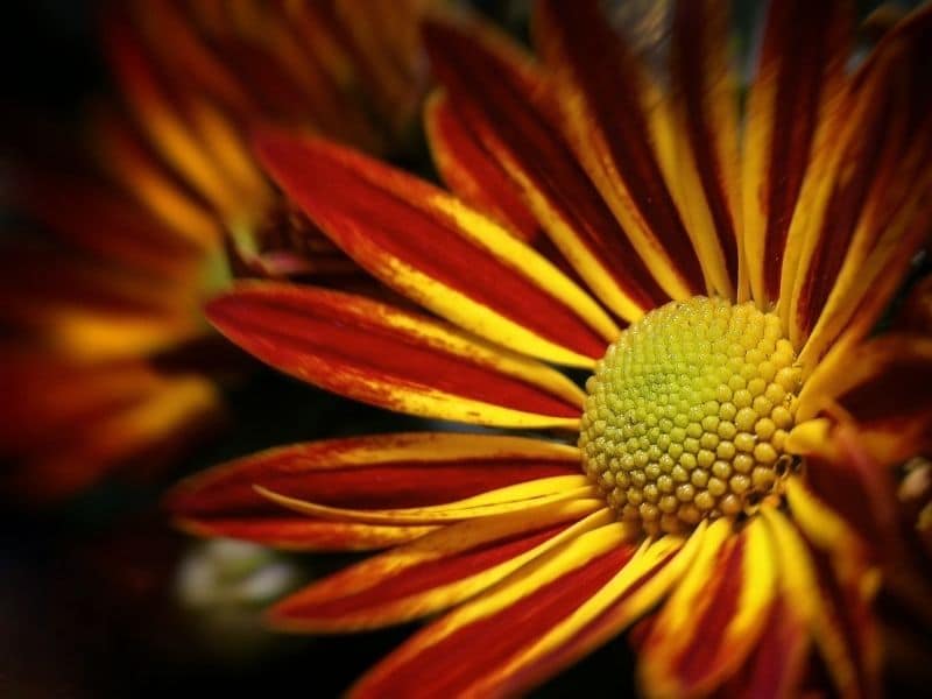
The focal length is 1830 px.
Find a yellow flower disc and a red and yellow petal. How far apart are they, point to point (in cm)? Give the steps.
Yellow flower disc: pixel (691, 412), depth ≈ 11.0 cm
Red and yellow petal: pixel (359, 486), depth ≈ 11.2 cm
Gap across the image ≈ 2.1 cm
Depth gap = 11.2 - 11.0 = 0.2 cm
Total distance = √(gap across the image² + depth gap²) = √(2.1² + 0.2²) = 2.1 cm
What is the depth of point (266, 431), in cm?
14.2
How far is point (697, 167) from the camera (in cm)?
10.9
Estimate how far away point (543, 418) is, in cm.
11.5
